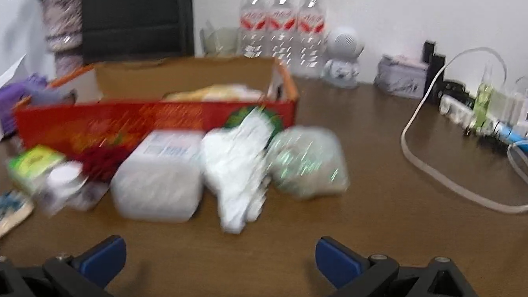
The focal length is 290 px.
In a selfie-style mirrored version of this photo, is the open red cardboard box located at 150,121 on the right side? yes
With image x growing to the right, if the target is the power strip and the gripper is at the blue-white packet located at 4,212, is the error (target x minus gripper x) positive or negative? positive
If a printed copy of the photo were rotated by 180 degrees once, where would the power strip be, right or left? left
Would the blue-white packet located at 4,212 lead if the blue-white packet located at 4,212 and the power strip got reeled in toward the camera together? yes
In top-left-origin pixel coordinates, is the y of the blue-white packet located at 4,212 minus the y of the power strip positive or negative? positive
Which is safer from a crop that removes the bottom part of the photo, the power strip or the blue-white packet located at 4,212? the power strip
